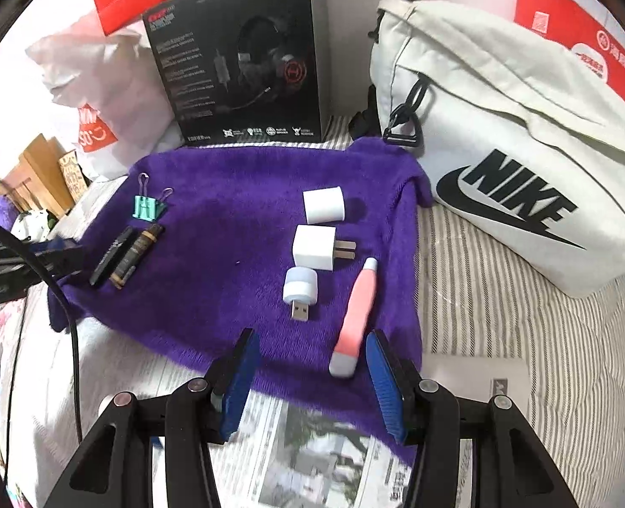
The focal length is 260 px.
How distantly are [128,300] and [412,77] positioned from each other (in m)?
0.31

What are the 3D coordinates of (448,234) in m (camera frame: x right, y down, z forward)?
(0.124, -0.019, 0.217)

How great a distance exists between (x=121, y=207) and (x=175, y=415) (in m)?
0.29

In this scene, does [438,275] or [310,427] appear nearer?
[310,427]

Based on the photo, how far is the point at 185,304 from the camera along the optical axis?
0.629 feet

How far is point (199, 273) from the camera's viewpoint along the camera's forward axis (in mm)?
207

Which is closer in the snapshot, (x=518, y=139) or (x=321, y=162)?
(x=518, y=139)

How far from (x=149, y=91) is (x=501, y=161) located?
1.340 feet

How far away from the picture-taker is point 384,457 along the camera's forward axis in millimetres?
121

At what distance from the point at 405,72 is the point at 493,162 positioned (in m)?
0.10

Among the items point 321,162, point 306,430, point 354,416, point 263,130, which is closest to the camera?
point 354,416

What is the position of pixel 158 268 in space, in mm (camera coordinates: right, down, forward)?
(-144, 12, 215)

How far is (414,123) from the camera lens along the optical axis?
181 mm

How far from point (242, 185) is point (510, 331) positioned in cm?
28.9

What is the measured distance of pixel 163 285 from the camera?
204mm

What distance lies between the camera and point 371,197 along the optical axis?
0.761ft

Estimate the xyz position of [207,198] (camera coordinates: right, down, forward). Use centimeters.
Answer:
(-11.3, -6.1, 26.3)

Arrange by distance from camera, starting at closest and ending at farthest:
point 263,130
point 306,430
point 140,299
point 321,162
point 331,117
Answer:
point 306,430
point 140,299
point 321,162
point 263,130
point 331,117

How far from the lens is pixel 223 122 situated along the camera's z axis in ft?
1.00

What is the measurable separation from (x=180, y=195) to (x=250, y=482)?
0.29 metres

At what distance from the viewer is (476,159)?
0.16 m

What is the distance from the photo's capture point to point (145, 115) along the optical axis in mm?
272

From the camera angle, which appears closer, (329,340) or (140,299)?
(329,340)
